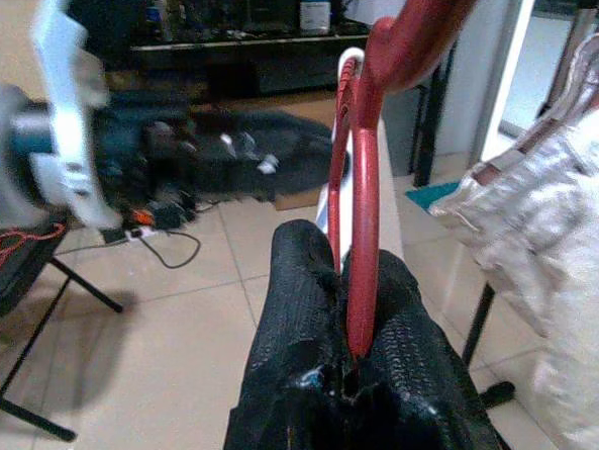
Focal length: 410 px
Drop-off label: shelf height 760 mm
Prompt: How far back from the lens is the red hook at <363, 190>?
Response: 6.5 cm

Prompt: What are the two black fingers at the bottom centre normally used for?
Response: Gripping and holding objects

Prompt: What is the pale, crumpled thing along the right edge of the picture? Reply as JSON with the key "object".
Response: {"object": "white cloth"}

Prompt: Quick one: depth of the spot at pixel <438, 348>?
Response: 6.1 cm

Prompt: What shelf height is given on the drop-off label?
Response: The label gives a shelf height of 760 mm.

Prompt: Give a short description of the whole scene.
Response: This is an indoor room with a pale tiled floor, seen from just behind a black gripper that has a curved red item between its fingers. A blurry black and white mechanical-looking object fills the left side, and there is a dark table in the background. Cables lie on the floor to the left.

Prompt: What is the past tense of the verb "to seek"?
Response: Sought

